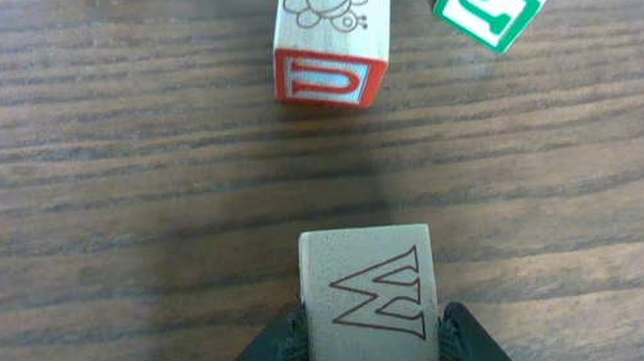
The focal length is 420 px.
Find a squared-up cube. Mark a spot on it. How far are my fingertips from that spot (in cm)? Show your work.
Where the fingertips would meet: at (368, 327), depth ≈ 9.5 cm
Squared-up cube: at (333, 9), depth ≈ 11.0 cm
Ahead = object depth - fingertip depth = 11.0 - 9.5 = 1.5 cm
Right of the fingertips ≈ -0.9 cm
Down from the fingertips ≈ -7.8 cm
Straight-line distance = sqrt(ahead^2 + right^2 + down^2) = sqrt(1.5^2 + (-0.9)^2 + (-7.8)^2) = 8.0 cm
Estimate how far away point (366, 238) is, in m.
0.096
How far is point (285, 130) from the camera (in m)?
0.131
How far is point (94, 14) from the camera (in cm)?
13.0
